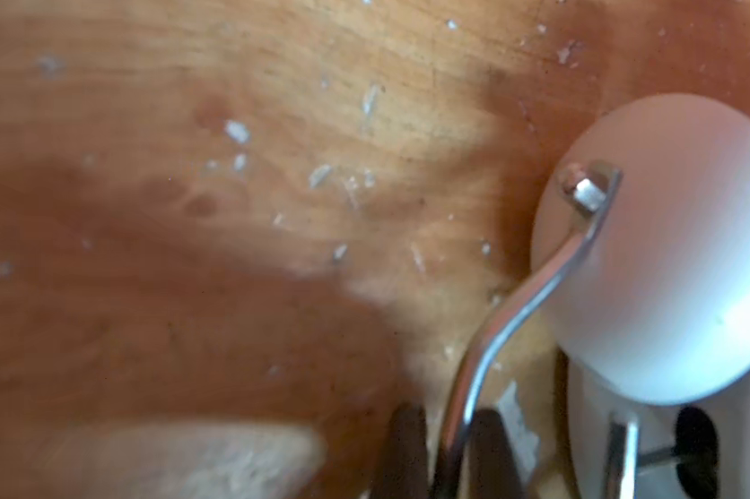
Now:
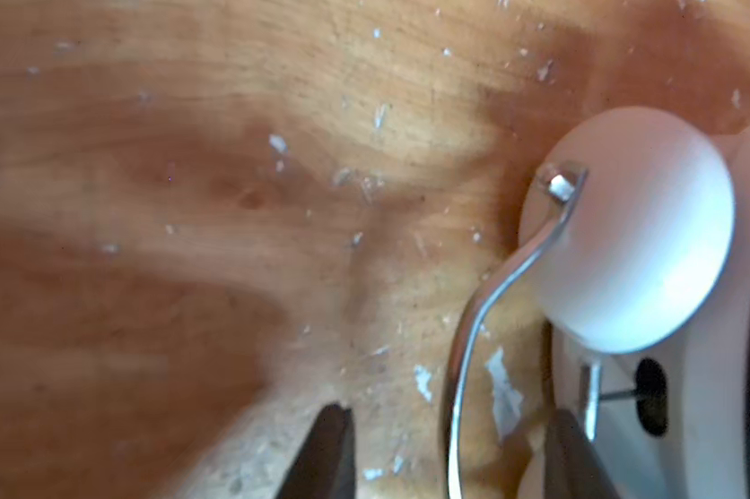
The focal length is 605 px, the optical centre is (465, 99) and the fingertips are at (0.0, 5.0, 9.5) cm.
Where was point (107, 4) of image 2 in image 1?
out of view
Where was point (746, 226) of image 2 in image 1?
out of view
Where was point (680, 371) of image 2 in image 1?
[739, 428]
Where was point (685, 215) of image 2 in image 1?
out of view
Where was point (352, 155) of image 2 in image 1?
[333, 148]
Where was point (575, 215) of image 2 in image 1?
[606, 228]
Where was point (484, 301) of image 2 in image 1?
[497, 332]
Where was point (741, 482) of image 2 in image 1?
out of view
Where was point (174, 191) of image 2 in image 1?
[93, 192]
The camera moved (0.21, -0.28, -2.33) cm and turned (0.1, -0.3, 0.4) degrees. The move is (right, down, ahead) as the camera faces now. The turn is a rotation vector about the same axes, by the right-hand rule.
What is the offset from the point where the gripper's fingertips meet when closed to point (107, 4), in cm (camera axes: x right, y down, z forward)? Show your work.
Match in image 1: out of view, so can't triangulate
Depth ≈ 9.1 cm
Right of the camera = (x − centre x) × depth ÷ focal length = (107 − 465) × 9.1 ÷ 605 = -5.4 cm
Down from the camera = (y − centre y) × depth ÷ focal length = (4 − 99) × 9.1 ÷ 605 = -1.4 cm
From the fingertips = (right, down, depth) − fingertips = (-5.4, -1.4, 9.1) − (0.0, 5.0, 9.5) = (-5.4, -6.4, -0.4) cm
Between the fingers? no
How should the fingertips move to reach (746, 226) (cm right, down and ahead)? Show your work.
Match in image 1: out of view, so can't triangulate
Depth ≈ 11.6 cm
Right of the camera = (x − centre x) × depth ÷ focal length = (746 − 465) × 11.6 ÷ 605 = 5.4 cm
Down from the camera = (y − centre y) × depth ÷ focal length = (226 − 99) × 11.6 ÷ 605 = 2.4 cm
From the fingertips = (right, down, depth) − fingertips = (5.4, 2.4, 11.6) − (0.0, 5.0, 9.5) = (5.4, -2.6, 2.1) cm
Between the fingers? no
